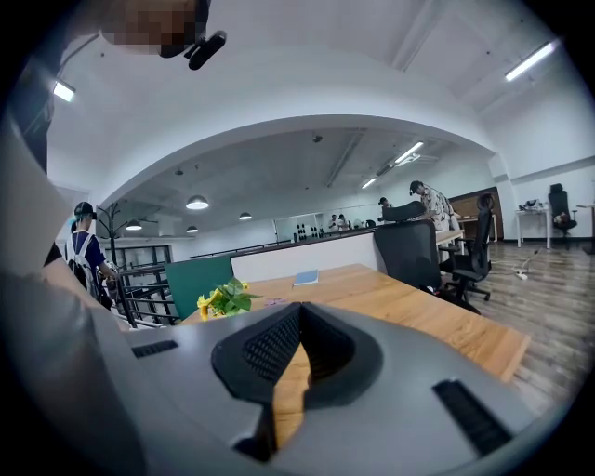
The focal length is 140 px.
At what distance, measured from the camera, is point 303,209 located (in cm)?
571.4

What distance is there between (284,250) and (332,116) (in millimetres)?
1352

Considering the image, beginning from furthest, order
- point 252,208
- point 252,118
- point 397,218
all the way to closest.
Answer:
point 252,208 → point 252,118 → point 397,218

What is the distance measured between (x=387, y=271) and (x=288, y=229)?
16.647ft

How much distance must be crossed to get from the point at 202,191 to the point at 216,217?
139.1 cm

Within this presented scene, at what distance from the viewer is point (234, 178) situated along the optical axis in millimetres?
4453

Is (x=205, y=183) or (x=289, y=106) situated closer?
(x=289, y=106)

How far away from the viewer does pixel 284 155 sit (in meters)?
3.835

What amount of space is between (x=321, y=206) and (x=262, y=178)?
2.568m

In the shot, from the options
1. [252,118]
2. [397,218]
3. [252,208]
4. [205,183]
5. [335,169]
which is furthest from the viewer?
[252,208]

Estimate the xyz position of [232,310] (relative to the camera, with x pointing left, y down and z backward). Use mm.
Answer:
(211, 238, -381)

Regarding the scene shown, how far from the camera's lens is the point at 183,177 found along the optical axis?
3376 mm

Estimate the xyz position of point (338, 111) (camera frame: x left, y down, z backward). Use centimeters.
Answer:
(-37.5, -122.1, -109.5)

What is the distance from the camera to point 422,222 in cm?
92.5

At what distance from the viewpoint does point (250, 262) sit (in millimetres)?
986

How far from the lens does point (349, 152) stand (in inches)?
149.87

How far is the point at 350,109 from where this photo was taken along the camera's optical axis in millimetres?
1098

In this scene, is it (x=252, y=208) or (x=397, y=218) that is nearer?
(x=397, y=218)

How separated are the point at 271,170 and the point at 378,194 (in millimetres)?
4579

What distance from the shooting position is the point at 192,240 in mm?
5421

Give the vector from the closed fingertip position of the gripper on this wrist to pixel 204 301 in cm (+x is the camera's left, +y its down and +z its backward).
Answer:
(29.9, 15.9, -26.1)

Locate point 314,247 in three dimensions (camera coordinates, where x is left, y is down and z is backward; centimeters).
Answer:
(-10.1, 9.5, -101.2)

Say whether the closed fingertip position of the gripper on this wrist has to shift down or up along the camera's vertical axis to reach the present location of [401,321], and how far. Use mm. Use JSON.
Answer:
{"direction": "down", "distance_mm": 197}

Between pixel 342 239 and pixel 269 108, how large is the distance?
1.425 meters

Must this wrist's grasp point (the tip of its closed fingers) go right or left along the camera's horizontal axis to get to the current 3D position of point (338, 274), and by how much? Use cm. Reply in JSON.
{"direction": "right", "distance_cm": 24.7}

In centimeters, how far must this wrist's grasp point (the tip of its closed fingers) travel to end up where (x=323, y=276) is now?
80.4

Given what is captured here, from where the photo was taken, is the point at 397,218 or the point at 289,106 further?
the point at 289,106
